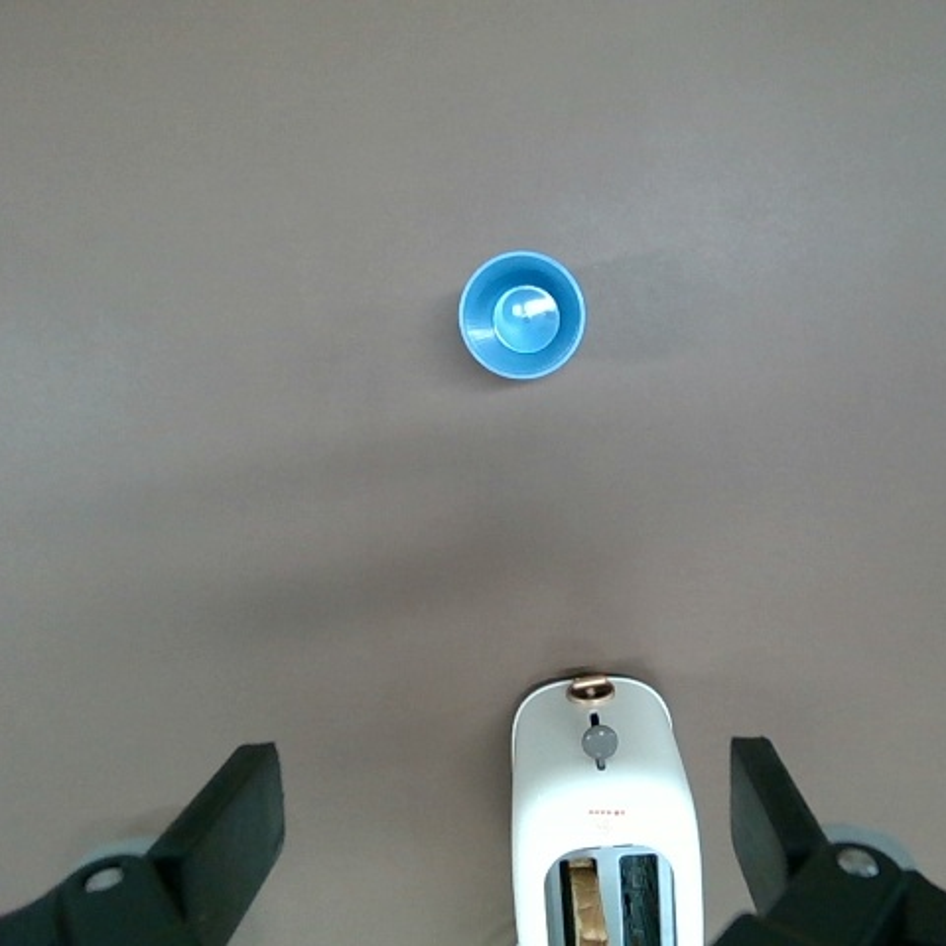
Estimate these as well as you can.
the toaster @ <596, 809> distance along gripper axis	33 cm.
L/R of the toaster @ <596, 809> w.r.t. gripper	Right.
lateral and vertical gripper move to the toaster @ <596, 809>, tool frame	Right 4 cm and down 21 cm.
